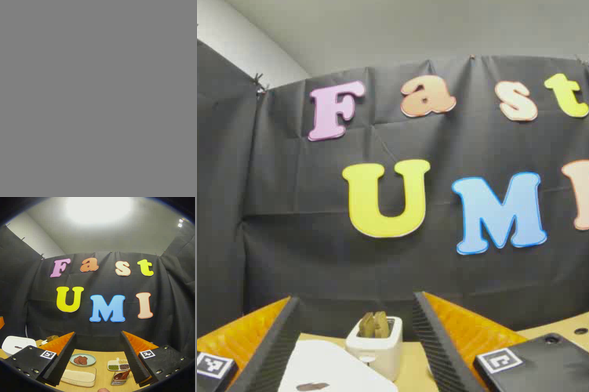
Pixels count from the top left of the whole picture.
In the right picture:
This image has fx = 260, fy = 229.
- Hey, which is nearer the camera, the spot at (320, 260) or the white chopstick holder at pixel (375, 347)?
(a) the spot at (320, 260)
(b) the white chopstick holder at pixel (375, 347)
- b
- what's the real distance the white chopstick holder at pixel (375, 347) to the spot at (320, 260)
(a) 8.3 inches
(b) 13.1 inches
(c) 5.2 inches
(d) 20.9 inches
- d
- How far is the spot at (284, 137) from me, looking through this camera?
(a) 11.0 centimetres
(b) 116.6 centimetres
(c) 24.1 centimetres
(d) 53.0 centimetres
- b
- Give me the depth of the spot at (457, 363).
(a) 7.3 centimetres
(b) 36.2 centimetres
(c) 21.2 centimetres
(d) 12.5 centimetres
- a
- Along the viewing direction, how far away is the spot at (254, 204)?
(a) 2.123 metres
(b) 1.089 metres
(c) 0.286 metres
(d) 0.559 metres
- b
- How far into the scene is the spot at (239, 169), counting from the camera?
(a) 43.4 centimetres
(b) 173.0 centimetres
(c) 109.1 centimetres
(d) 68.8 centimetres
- c
